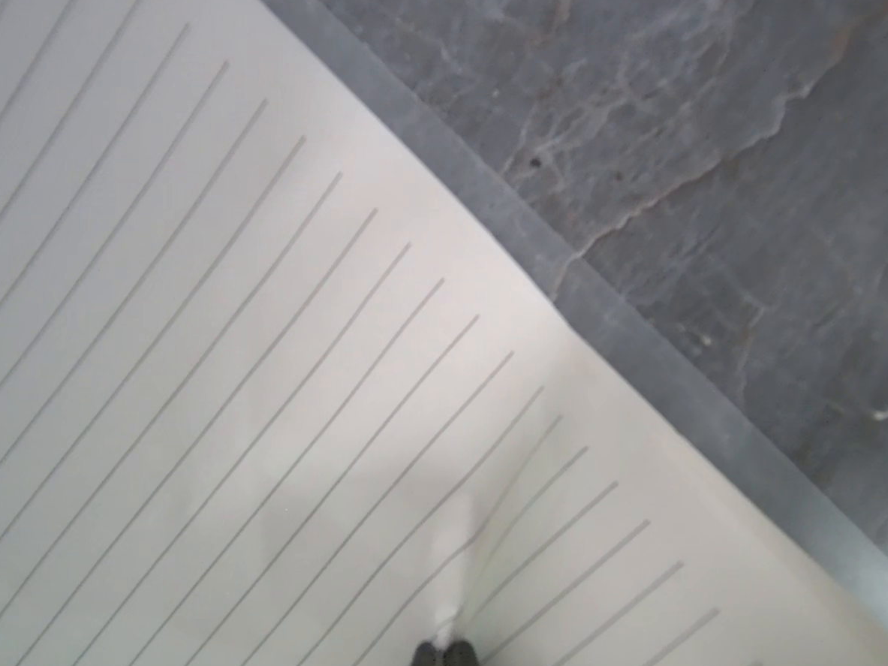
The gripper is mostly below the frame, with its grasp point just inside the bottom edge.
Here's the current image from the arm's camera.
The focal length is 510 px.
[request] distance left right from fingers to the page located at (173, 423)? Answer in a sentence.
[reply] Relative to the jaws, the side-to-side position of the page located at (173, 423) is 0.051 m left.
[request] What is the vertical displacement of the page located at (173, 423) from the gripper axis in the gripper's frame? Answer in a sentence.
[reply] In end-effector coordinates, the vertical delta from the gripper's pointing axis to the page located at (173, 423) is 0.038 m up.
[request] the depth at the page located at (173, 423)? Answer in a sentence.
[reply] In this image, the depth of the page located at (173, 423) is roughly 0.094 m.
